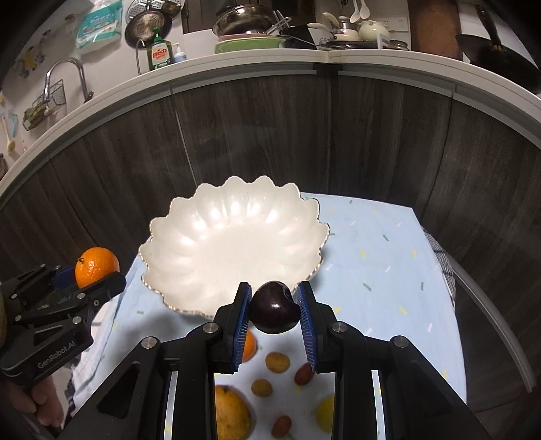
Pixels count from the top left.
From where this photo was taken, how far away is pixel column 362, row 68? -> 35.2 centimetres
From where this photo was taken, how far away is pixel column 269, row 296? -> 10.2 centimetres
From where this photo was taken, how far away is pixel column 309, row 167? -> 65.9 centimetres
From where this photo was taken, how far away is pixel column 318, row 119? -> 55.6 centimetres
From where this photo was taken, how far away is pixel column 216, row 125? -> 46.3 centimetres
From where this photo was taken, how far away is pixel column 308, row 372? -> 18.9 centimetres
